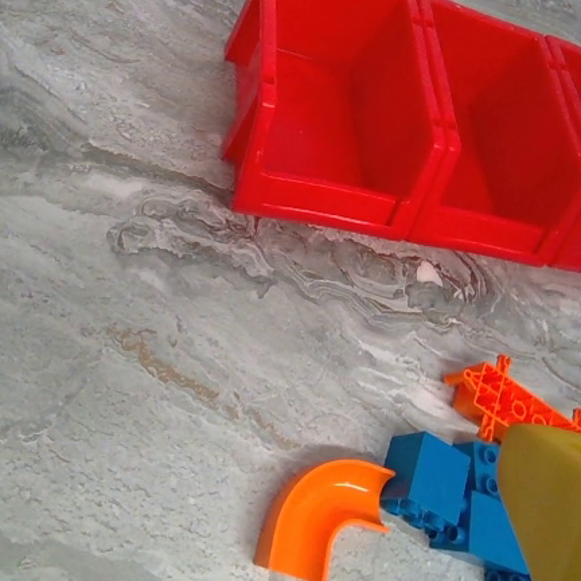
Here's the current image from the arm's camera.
Operator: Relative position in the image: is the curved orange arch right or left of the blue lego at column 425, row 490?
A) right
B) left
Robot: B
Operator: Quick question: up or down in the image to get the gripper closer to the curved orange arch?
A) up
B) down
Robot: B
